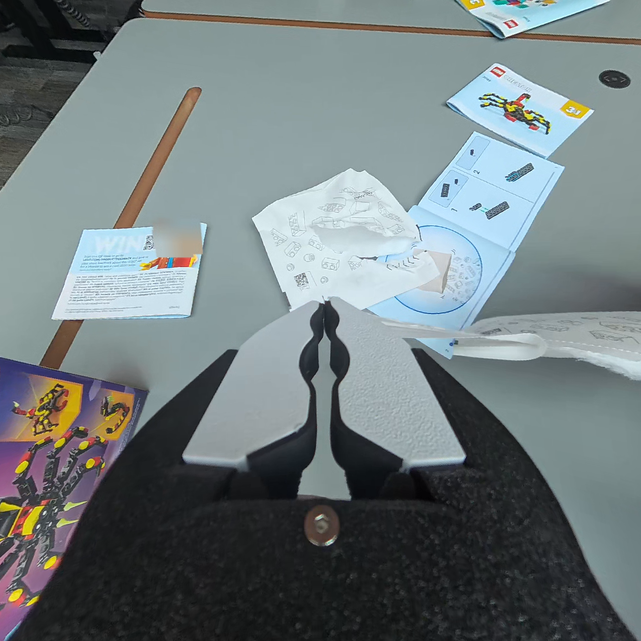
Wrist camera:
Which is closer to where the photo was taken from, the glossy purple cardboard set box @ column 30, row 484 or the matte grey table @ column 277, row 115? The closer one is the glossy purple cardboard set box.
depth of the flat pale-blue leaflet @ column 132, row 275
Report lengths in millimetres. The camera is 293 mm from the flat pale-blue leaflet @ column 132, row 275.
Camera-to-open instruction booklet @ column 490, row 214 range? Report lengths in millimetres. Estimated at 293 mm.
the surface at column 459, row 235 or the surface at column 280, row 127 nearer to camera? The surface at column 459, row 235 is in front.
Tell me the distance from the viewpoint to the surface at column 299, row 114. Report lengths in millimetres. I'd say 370 mm.
